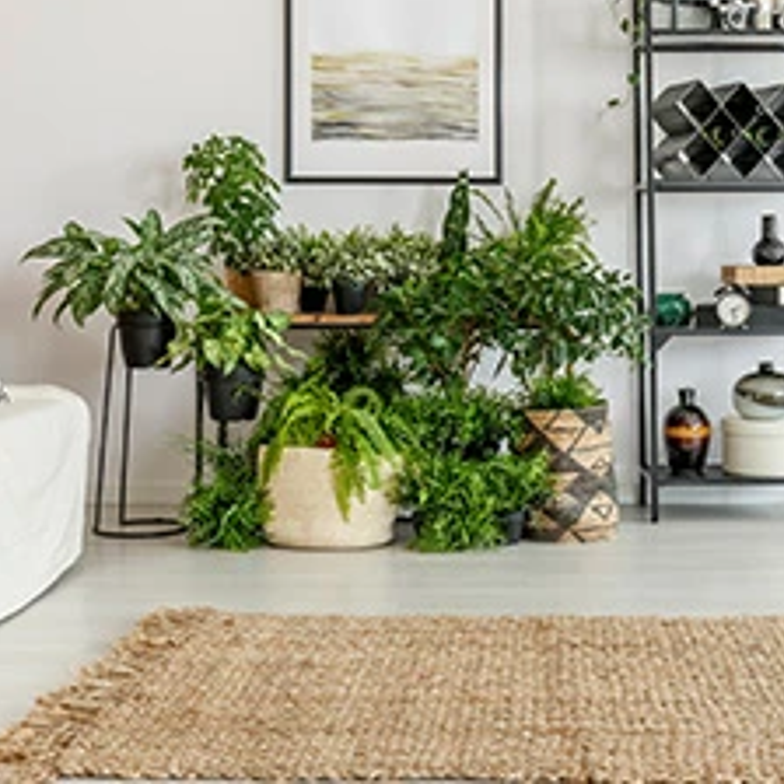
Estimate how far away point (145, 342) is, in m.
5.188
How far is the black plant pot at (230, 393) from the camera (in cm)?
524.6
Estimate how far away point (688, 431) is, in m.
5.703
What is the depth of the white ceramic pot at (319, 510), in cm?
508.6
